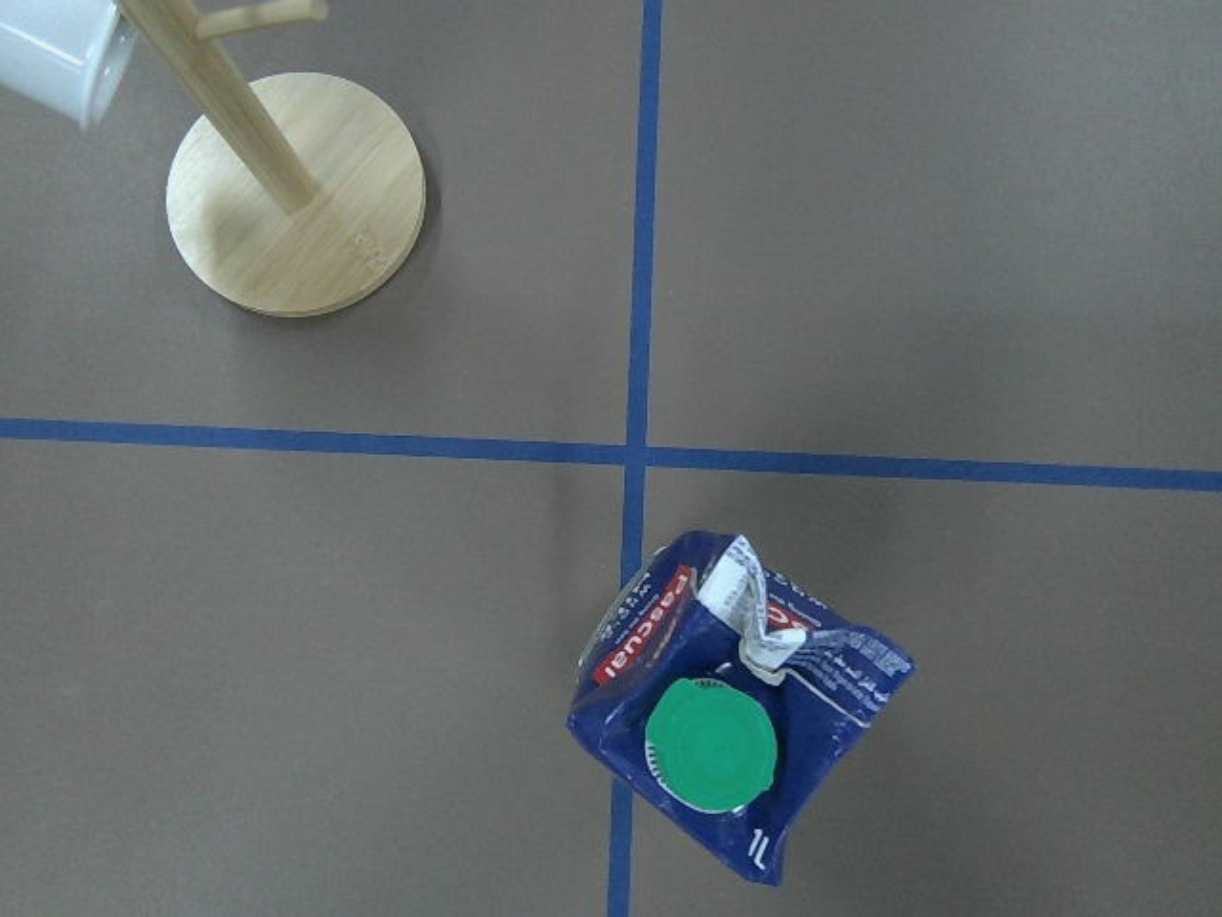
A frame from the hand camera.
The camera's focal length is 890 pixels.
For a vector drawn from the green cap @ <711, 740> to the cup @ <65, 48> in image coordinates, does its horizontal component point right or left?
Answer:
left
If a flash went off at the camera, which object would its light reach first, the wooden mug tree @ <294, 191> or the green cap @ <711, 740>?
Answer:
the green cap
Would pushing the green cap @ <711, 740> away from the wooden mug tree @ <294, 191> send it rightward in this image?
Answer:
yes
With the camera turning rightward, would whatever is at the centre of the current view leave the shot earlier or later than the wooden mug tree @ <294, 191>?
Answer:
later
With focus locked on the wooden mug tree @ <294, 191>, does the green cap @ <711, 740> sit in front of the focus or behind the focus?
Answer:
in front of the focus
